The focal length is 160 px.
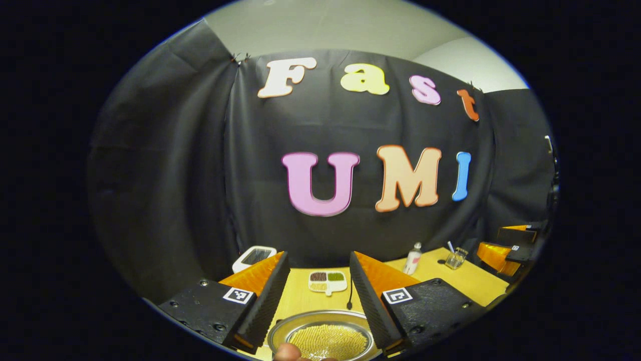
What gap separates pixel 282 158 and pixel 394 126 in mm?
482

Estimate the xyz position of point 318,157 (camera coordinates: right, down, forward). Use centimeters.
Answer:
(-1.1, -10.8, 59.5)

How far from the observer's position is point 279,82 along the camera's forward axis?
0.570 meters

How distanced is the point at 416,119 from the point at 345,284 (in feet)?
2.767

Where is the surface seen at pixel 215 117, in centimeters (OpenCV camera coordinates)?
(-45.9, -32.3, 53.3)

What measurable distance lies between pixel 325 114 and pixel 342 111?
67mm

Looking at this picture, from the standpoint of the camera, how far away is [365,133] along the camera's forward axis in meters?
0.583

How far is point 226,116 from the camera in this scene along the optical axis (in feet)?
1.930

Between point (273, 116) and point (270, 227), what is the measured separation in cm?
52.5

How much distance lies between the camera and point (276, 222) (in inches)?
24.91

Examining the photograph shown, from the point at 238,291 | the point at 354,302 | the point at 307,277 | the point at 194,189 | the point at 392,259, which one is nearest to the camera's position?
the point at 238,291

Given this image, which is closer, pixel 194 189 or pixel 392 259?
pixel 194 189

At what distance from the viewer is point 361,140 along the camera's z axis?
58.7cm

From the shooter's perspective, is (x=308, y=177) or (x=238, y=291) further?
(x=308, y=177)

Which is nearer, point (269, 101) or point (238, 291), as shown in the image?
point (238, 291)

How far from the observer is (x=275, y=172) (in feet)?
2.002

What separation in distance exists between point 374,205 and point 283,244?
17.27 inches

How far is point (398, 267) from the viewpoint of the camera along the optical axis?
1.944 ft

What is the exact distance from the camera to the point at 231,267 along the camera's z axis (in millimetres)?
570

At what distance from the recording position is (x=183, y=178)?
1.316 feet

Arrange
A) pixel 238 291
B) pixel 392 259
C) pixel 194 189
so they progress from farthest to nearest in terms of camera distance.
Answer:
1. pixel 392 259
2. pixel 194 189
3. pixel 238 291

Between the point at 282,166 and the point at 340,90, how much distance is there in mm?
438

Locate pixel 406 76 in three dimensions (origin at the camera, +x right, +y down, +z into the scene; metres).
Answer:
(0.435, -0.610, 0.553)
